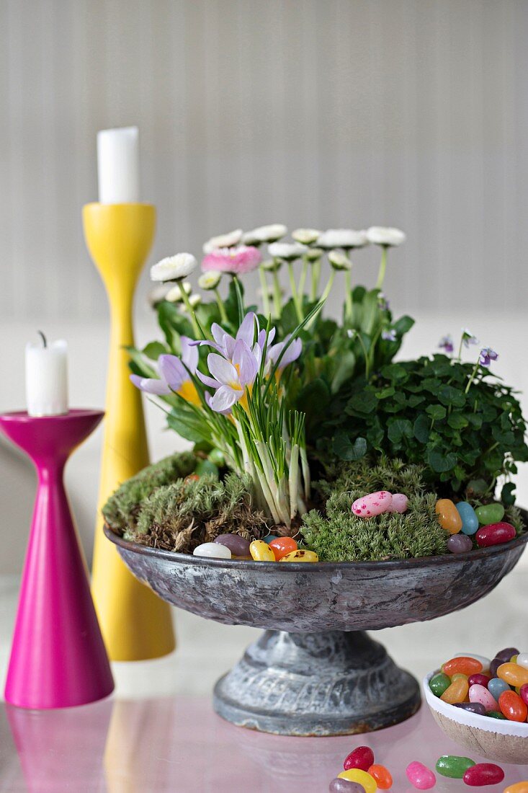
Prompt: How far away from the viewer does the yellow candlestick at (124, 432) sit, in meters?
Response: 0.88

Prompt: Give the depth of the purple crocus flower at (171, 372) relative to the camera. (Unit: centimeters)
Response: 75

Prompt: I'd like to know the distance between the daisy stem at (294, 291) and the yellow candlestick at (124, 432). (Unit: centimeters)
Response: 15

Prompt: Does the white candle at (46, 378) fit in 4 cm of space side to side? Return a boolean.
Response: True

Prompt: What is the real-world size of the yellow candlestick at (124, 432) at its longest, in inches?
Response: 12

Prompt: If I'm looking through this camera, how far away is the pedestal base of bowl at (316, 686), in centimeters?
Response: 75

